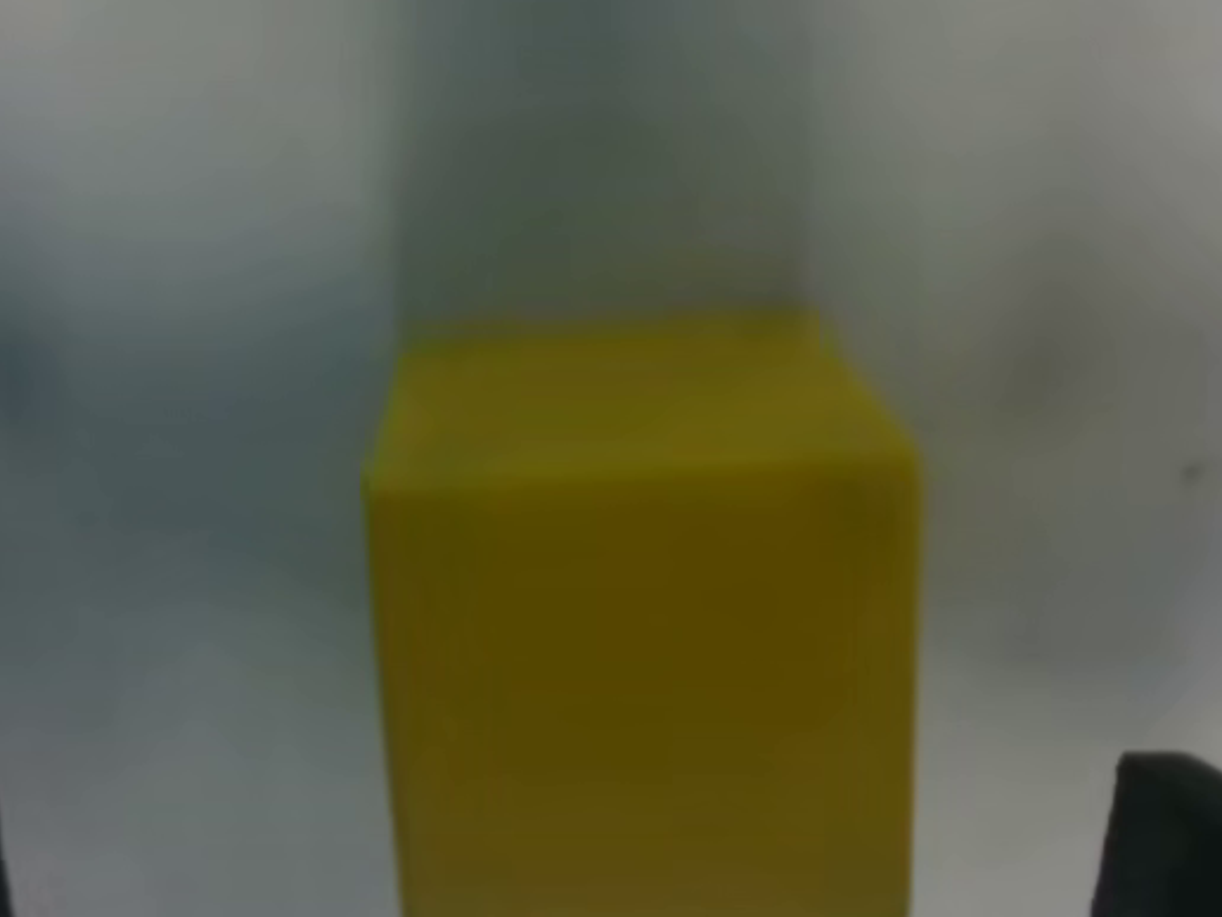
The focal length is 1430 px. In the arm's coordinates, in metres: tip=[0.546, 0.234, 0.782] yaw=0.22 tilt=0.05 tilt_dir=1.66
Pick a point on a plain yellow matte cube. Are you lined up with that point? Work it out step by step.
Plain yellow matte cube: pixel (640, 633)
Spot straight below the gripper: (573, 802)
Gap right in the picture ~ 0.005 m
Gap up in the picture ~ 0.021 m
Picture right, in the arm's axes = (cos(yaw), sin(yaw)) = (cos(0.22), sin(0.22)) = (0.976, 0.218)
Picture up, in the arm's axes = (-sin(yaw), cos(yaw)) = (-0.218, 0.976)
Move = gap right * picture right + gap up * picture up = 0.005 * (0.976, 0.218) + 0.021 * (-0.218, 0.976) = (0.000, 0.022) m
New position = tip + move = (0.546, 0.234) + (0.000, 0.022) = (0.546, 0.256) m
Length of the move = sqrt(0.000**2 + 0.022**2) = 0.022 m
Lined up (within 0.02 m)? 0.022 >= 0.02, so no
